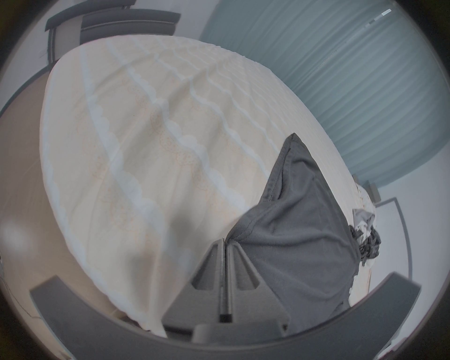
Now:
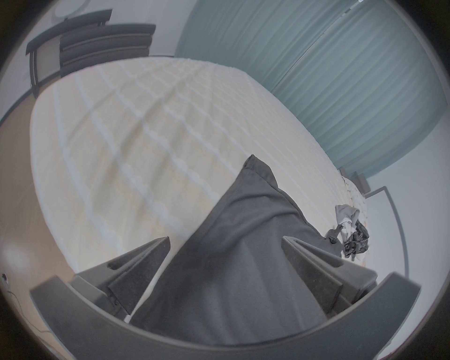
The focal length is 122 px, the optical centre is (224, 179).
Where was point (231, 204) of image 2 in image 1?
[284, 185]
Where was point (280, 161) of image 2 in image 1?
[313, 155]
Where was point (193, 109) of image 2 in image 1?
[236, 88]
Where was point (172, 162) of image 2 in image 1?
[225, 130]
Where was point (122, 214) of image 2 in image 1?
[166, 179]
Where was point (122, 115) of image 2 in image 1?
[165, 75]
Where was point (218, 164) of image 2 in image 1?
[268, 144]
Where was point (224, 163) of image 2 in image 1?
[272, 144]
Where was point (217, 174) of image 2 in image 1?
[268, 153]
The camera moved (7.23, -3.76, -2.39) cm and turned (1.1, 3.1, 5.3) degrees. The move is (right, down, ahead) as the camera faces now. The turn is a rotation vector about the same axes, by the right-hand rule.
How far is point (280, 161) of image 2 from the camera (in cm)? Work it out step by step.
Same point in image 1: (313, 155)
Lens distortion: too large to triangulate
Depth ≈ 37.1 cm
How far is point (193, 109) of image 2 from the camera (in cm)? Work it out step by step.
Same point in image 1: (236, 88)
Lens distortion: too large to triangulate
Depth ≈ 27.8 cm
